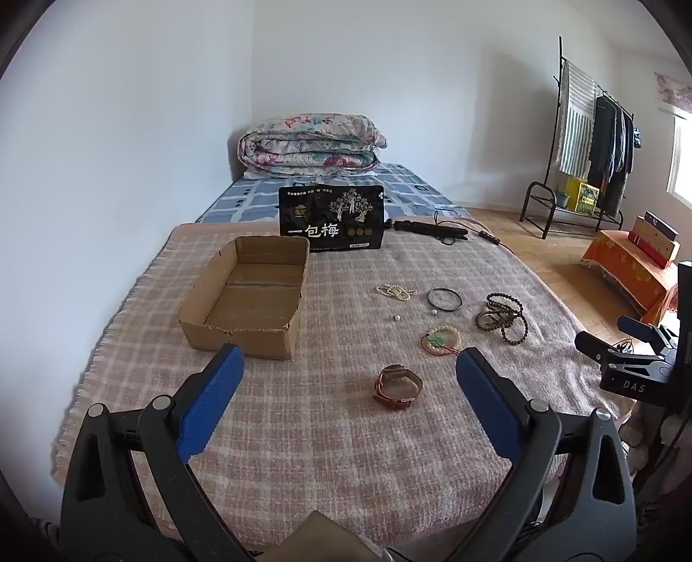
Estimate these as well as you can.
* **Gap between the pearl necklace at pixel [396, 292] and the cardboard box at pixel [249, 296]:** 0.133 meters
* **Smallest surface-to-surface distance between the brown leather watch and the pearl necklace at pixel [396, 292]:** 0.172 meters
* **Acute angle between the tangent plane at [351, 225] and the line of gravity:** 17°
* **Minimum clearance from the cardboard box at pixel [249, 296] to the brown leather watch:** 0.114 meters
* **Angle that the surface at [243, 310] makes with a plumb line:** 89°
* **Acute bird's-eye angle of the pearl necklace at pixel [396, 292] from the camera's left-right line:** 20°
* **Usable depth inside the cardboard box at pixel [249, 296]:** 0.059 meters
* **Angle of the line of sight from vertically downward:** 54°
